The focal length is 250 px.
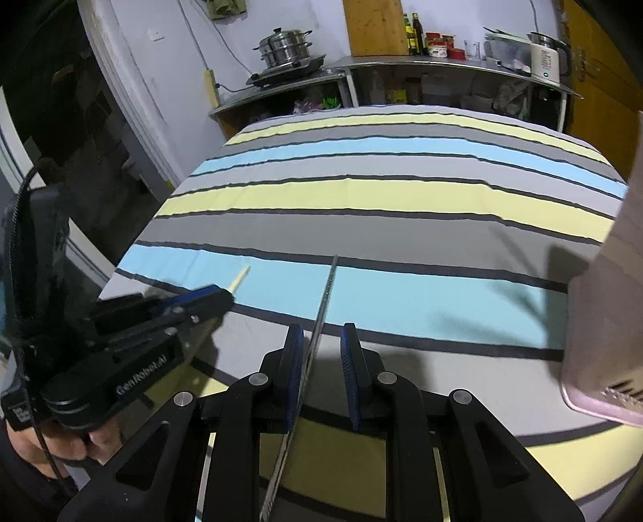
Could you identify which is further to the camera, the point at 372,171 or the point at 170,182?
the point at 170,182

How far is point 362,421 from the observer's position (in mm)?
66

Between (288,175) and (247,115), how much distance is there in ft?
4.102

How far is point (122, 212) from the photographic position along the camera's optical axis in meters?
2.285

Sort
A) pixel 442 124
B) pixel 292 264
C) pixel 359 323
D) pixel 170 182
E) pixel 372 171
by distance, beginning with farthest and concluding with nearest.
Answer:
pixel 170 182, pixel 442 124, pixel 372 171, pixel 292 264, pixel 359 323

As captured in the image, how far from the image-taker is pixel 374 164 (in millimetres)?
239

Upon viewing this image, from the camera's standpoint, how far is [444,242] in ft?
0.523

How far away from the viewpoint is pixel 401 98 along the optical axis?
1032mm

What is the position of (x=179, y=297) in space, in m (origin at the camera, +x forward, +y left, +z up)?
(0.152, 0.097, -0.020)

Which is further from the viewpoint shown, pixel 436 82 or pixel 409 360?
pixel 436 82

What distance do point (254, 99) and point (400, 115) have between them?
95.2 centimetres

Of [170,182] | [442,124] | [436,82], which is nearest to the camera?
[442,124]

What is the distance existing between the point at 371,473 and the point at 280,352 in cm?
7.9

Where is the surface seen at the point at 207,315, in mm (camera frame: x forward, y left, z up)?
(155, 76, -32)

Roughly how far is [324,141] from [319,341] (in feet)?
0.894

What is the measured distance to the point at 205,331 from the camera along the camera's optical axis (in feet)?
0.552

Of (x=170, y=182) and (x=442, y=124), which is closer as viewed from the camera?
(x=442, y=124)

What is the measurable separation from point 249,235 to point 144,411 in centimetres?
18.3

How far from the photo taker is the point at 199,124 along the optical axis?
100.0 cm

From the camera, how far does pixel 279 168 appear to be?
0.938 ft

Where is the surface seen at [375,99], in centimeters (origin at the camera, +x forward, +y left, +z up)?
(106.5, -30.0, 90.0)

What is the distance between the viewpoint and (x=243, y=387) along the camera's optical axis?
0.073m

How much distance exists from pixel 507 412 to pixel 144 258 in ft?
1.235
